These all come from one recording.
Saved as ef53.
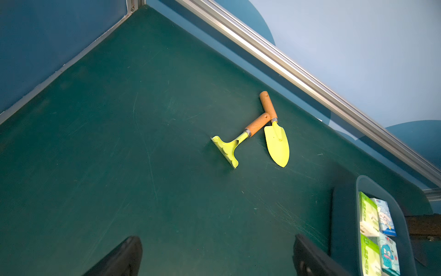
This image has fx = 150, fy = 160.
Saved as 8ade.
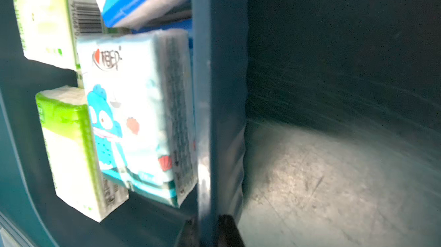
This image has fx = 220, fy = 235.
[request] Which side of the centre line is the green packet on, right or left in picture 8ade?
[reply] left
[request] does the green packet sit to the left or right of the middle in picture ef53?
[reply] right
